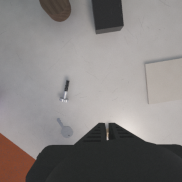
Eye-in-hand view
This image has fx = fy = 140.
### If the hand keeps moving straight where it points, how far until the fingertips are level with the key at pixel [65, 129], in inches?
Something like 6.9 in.

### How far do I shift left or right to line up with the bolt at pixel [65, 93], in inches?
My estimate is 2.9 in left.

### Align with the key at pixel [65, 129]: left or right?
I'm going with left.

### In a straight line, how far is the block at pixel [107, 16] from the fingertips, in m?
That's about 0.204 m.

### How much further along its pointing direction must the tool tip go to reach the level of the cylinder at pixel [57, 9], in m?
0.137 m along the approach axis.

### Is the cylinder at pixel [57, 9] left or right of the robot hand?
I'm going with left.

